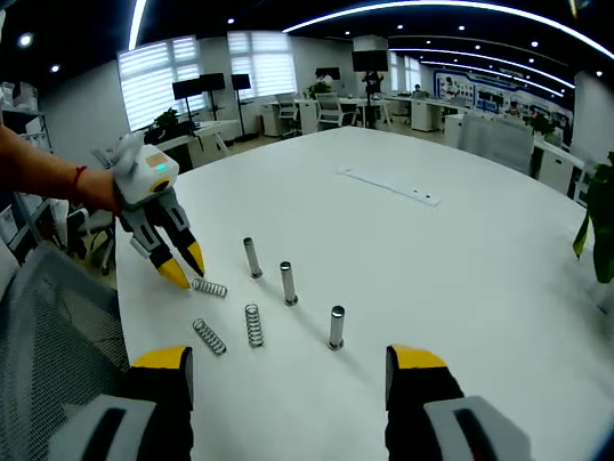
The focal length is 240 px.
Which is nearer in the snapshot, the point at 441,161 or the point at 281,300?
the point at 281,300

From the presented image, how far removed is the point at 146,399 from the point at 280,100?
484.7 centimetres

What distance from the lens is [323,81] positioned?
12.242ft

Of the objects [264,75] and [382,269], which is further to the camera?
[264,75]

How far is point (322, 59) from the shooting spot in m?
5.032

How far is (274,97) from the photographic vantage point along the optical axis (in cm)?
476.7

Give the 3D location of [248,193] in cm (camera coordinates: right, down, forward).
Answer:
(-14.2, -9.1, 56.8)

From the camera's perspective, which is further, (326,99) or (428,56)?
(428,56)

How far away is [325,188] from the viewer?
1.807 ft

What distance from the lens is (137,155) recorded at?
0.205m

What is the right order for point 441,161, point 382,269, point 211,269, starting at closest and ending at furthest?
point 382,269
point 211,269
point 441,161

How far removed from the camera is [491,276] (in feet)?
0.907

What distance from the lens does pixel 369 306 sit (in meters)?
0.269

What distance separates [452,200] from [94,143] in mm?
4843

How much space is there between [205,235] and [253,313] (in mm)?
225

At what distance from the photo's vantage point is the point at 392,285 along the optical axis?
0.292 meters

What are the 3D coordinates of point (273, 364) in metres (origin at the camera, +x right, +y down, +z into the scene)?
(-0.032, 0.135, 0.213)

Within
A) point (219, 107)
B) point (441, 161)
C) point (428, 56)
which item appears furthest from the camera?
point (428, 56)

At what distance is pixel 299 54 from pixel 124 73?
153.25 inches

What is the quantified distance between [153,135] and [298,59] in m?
4.479

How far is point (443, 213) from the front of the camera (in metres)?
0.429

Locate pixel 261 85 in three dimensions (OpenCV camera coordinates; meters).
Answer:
(-0.919, -3.161, 4.455)

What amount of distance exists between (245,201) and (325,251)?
258 mm
